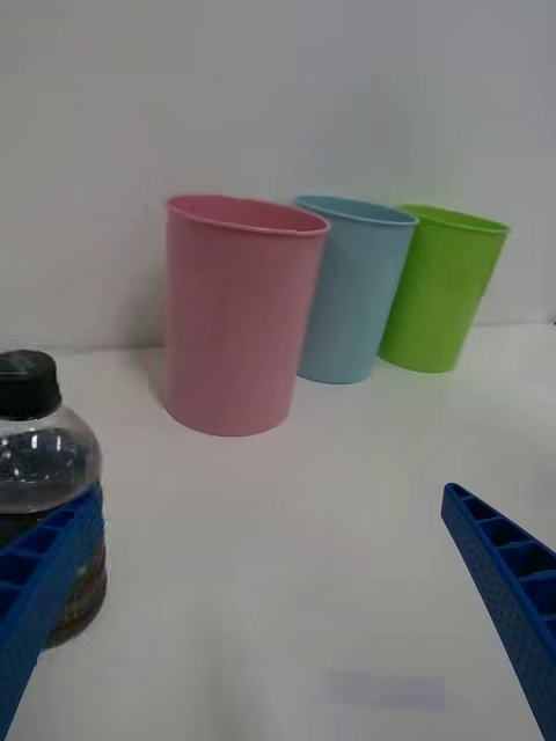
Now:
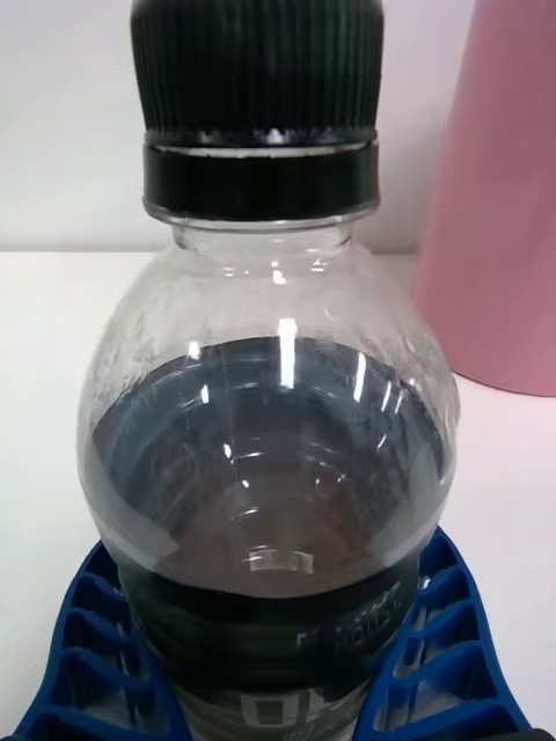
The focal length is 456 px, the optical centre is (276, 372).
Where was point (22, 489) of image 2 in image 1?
out of view
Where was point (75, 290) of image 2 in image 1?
out of view
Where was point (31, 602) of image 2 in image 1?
out of view
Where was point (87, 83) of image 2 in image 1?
out of view
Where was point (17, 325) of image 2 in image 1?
out of view
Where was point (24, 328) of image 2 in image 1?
out of view
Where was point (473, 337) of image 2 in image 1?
[196, 406]
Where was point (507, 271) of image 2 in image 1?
[204, 367]
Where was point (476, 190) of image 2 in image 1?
[180, 323]
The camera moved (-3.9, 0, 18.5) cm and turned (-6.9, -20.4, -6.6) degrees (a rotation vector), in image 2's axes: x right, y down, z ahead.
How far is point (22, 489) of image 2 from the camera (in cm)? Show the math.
Same point in image 1: out of view, so can't triangulate
Depth by eye ≈ 22.0 cm
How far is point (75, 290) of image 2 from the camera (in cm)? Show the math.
Same point in image 1: out of view, so can't triangulate
Depth by eye ≈ 38.7 cm
